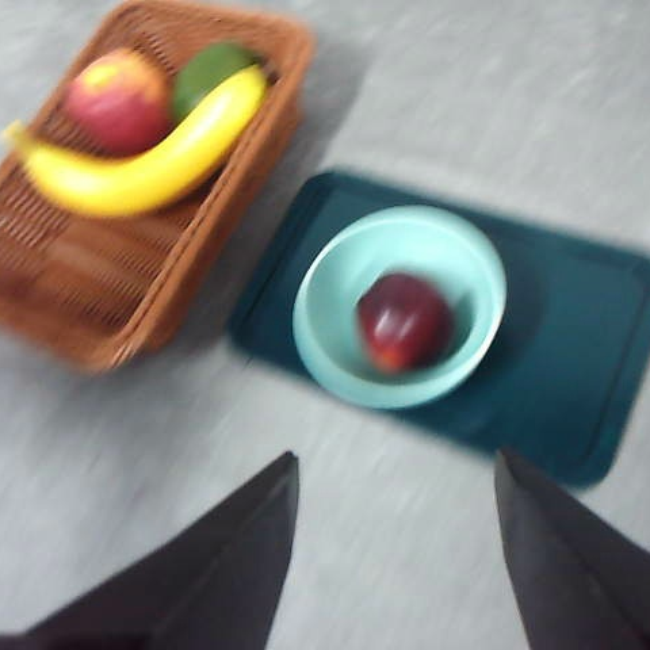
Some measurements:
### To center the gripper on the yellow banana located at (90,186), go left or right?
Left

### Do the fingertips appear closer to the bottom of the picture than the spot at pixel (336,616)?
No

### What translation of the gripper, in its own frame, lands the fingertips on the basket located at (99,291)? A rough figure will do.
22 centimeters to the left; 7 centimeters down; 33 centimeters forward

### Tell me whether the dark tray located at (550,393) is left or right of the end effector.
Right

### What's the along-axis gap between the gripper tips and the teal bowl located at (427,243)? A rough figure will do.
27 centimeters

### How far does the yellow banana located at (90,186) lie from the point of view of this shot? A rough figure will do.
44 centimeters

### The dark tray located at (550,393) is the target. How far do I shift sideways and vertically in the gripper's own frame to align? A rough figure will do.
9 centimeters to the right; 10 centimeters down

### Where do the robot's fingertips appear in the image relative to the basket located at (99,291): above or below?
Below

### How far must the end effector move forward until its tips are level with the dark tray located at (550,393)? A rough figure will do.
22 centimeters

